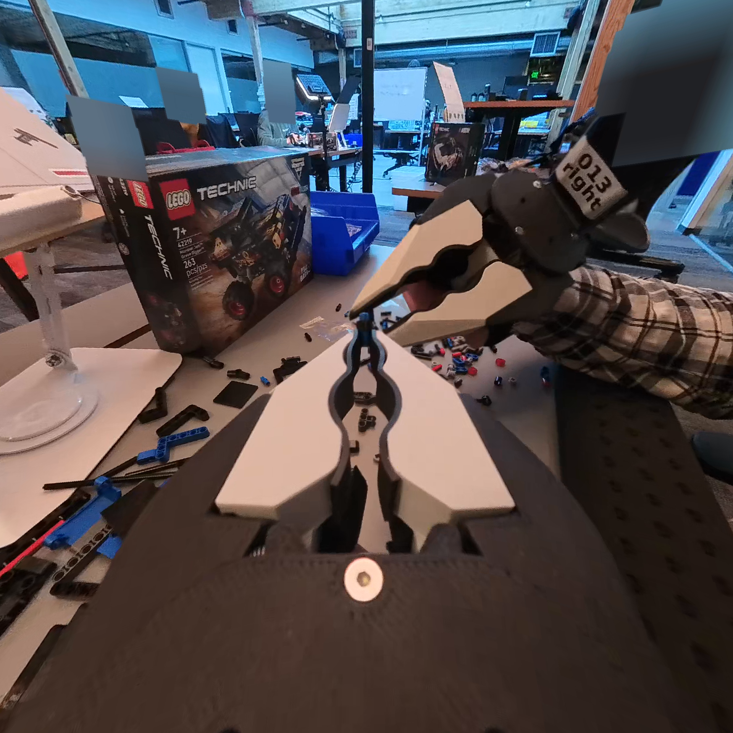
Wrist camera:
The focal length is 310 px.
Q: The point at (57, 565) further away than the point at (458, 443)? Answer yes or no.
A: yes
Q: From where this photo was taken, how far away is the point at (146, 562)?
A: 55 mm from the camera.
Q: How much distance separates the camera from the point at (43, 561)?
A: It's roughly 192 mm from the lens.
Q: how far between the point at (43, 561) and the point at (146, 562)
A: About 230 mm, straight-line.
